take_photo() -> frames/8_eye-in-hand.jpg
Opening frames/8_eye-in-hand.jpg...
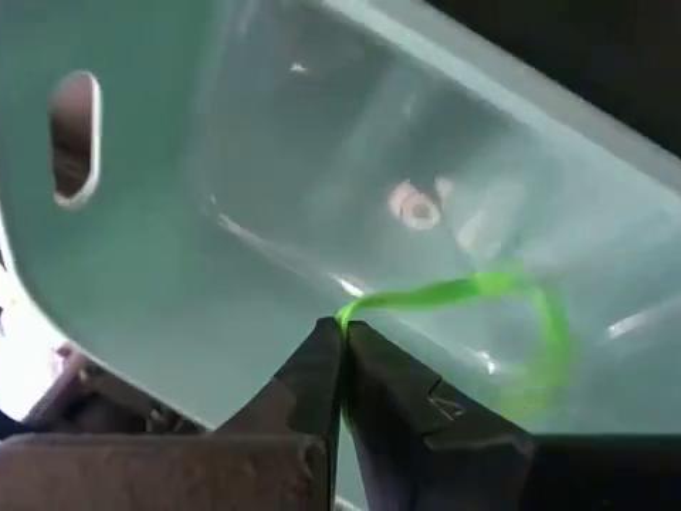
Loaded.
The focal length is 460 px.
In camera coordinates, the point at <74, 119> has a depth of 148mm.
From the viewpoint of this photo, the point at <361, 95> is 116mm away.
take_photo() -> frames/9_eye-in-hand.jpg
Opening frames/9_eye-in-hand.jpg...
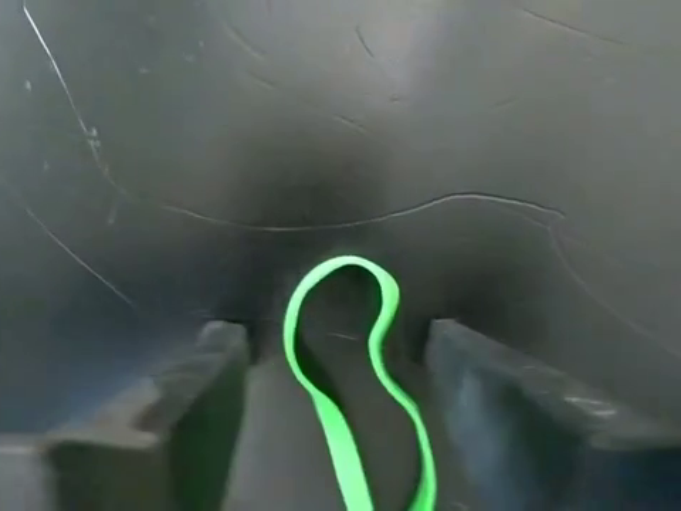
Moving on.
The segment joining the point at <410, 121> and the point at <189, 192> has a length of 45mm.
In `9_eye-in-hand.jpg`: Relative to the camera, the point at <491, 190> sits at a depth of 93mm.
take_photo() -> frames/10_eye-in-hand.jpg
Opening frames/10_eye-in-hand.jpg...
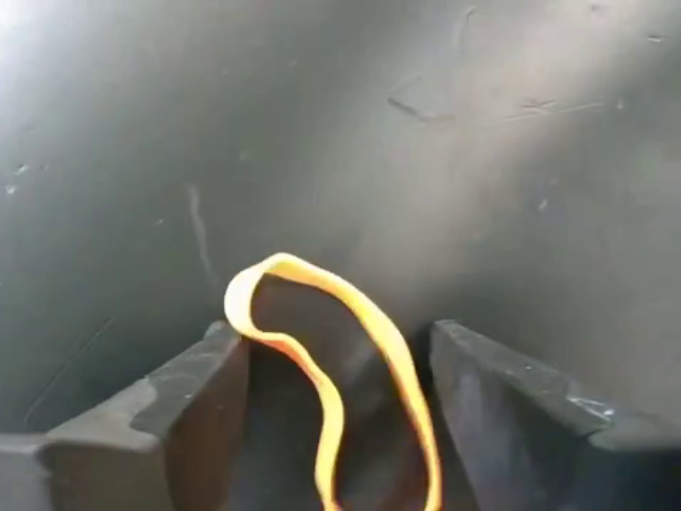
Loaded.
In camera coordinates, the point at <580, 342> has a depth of 106mm.
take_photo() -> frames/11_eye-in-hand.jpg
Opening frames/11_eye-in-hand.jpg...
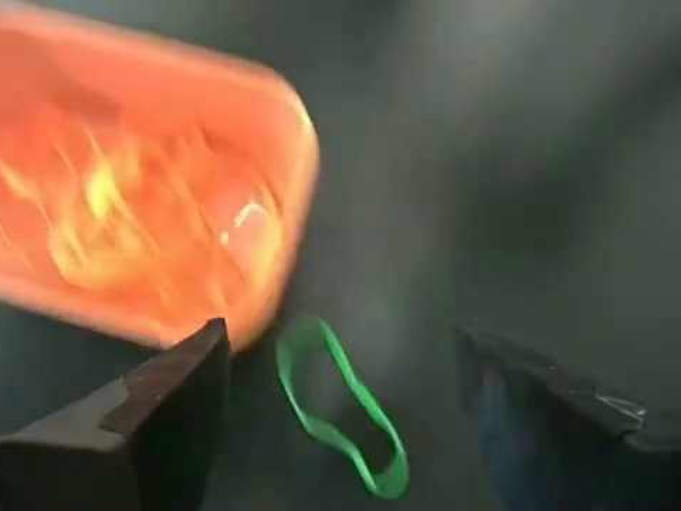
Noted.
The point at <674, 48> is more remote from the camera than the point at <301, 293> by 58mm.
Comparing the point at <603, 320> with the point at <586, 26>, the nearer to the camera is the point at <603, 320>.
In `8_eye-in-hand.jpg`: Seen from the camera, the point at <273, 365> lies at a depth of 160mm.
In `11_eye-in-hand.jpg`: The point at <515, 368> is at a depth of 82mm.
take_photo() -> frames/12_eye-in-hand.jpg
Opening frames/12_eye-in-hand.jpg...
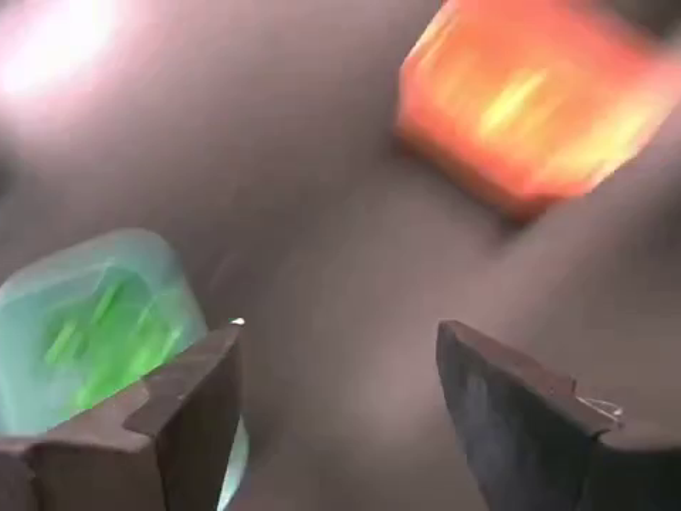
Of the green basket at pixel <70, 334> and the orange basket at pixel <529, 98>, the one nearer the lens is the green basket.
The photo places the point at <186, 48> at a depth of 361mm.
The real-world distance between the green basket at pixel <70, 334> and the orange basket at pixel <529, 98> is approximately 343mm.
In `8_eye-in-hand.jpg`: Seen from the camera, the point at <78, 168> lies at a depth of 160mm.
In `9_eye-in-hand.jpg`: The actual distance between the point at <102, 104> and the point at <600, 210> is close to 100mm.
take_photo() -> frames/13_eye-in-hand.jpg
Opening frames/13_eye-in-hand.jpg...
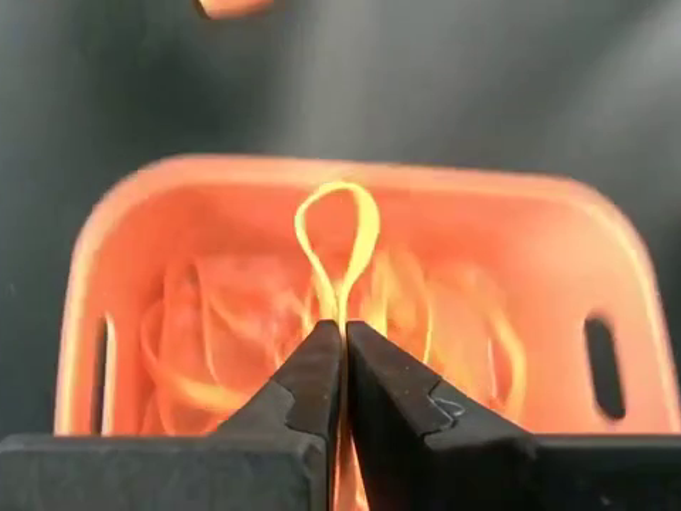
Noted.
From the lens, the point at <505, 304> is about 176mm away.
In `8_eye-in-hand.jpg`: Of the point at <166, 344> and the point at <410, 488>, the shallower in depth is the point at <410, 488>.
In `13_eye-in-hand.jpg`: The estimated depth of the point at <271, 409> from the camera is 63mm.
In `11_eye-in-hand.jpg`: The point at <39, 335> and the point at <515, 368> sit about 195mm from each other.
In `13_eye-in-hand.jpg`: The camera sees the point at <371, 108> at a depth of 198mm.
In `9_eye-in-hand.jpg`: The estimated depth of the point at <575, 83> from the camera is 90mm.
